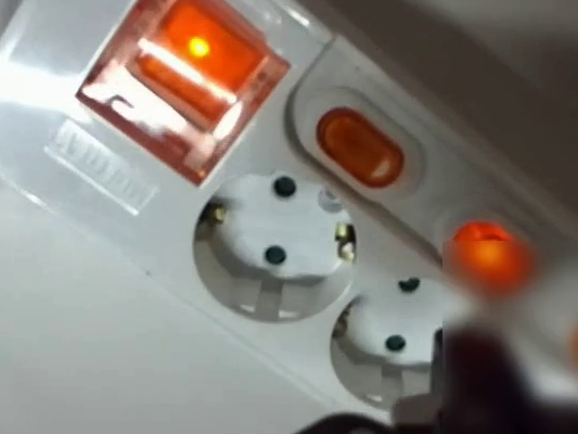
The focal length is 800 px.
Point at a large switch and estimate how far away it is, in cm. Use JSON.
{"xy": [203, 56], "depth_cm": 17.0}
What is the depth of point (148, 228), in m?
0.187
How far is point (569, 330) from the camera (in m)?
0.202
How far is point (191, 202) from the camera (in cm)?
18.4
